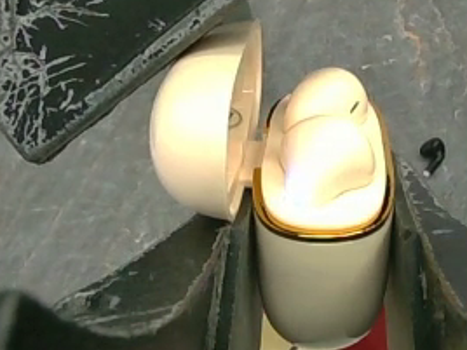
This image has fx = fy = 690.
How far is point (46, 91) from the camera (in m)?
0.12
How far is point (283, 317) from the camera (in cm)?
10.7
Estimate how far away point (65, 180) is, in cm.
56.1
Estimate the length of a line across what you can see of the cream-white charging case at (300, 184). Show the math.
Real size ≈ 4.9 cm
Endpoints: (193, 48), (384, 290)
Size in pixels = √((384 - 193)² + (290 - 48)²) = 308 px
